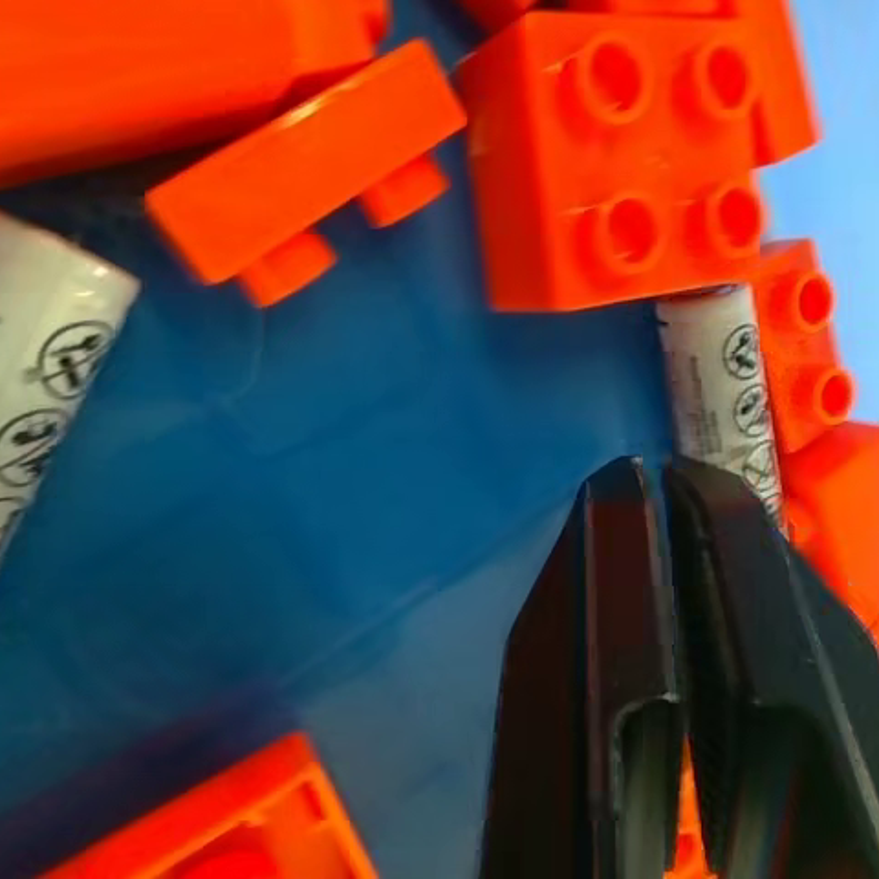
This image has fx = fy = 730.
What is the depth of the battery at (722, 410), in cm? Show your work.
Physical size ≈ 1.4 cm
Endpoints: (674, 418), (766, 404)
Size in pixels = √((766 - 674)² + (418 - 404)²) = 93 px
Depth = focal length × physical size / size in pixels = 730 × 1.4 / 93 = 11.0 cm
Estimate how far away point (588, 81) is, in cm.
8.0
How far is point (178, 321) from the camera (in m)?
0.079
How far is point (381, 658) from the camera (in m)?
0.097
